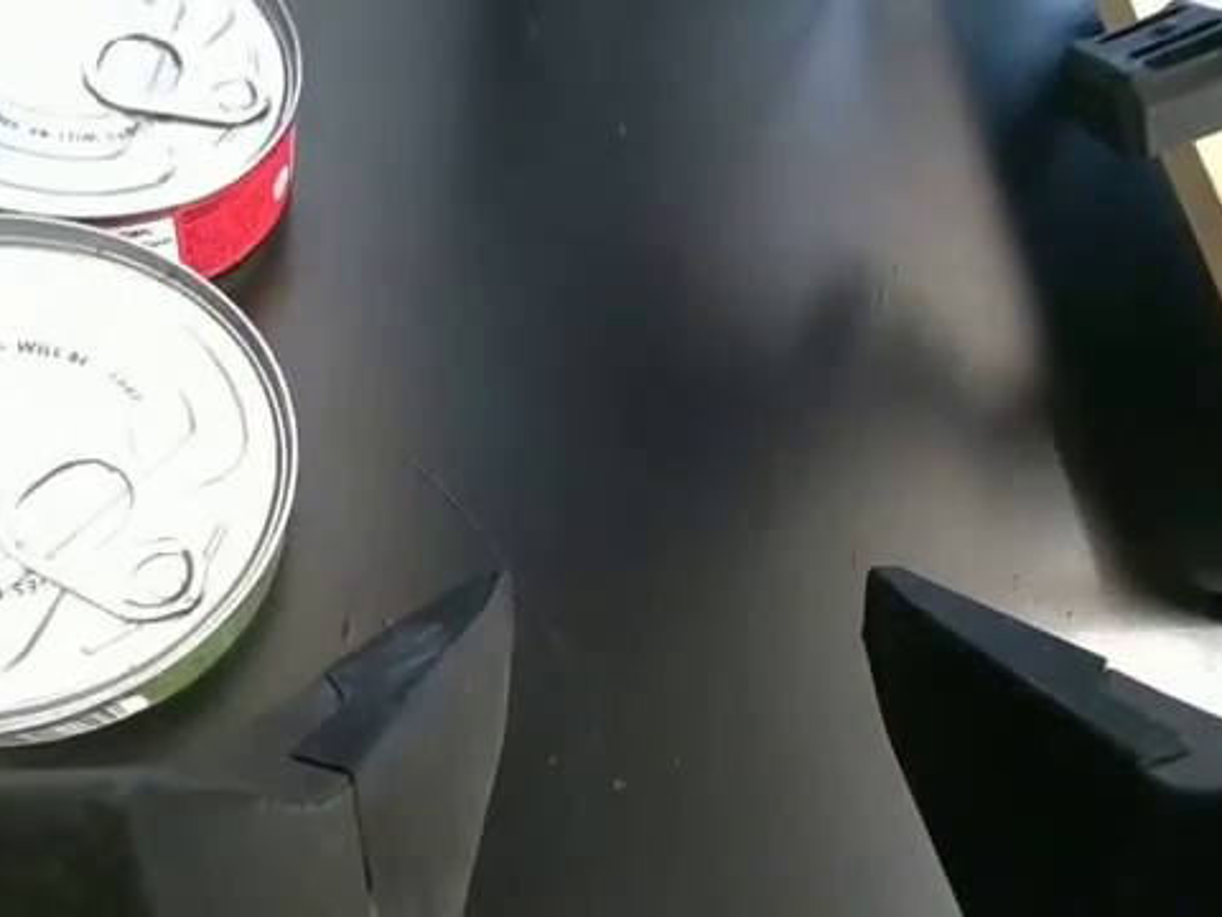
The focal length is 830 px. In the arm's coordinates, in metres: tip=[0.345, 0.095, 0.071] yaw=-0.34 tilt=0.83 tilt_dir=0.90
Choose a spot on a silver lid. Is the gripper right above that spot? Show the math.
Silver lid: pixel (42, 421)
Where the gripper would land: (541, 689)
Offset right in the image ~ -0.094 m
Offset up in the image ~ 0.031 m
Image right, in the arm's axes = (cos(yaw), sin(yaw)) = (cos(-0.34), sin(-0.34)) = (0.943, -0.333)
Image up, in the arm's axes = (-sin(yaw), cos(yaw)) = (0.333, 0.943)
Move = offset right * image right + offset up * image up = -0.094 * (0.943, -0.333) + 0.031 * (0.333, 0.943) = (-0.078, 0.061) m
Goal = tip + move = (0.345, 0.095) + (-0.078, 0.061) = (0.267, 0.156) m
Length of the move = sqrt((-0.078)**2 + 0.061**2) = 0.099 m
Lined up (within 0.02 m)? 0.099 >= 0.02, so no
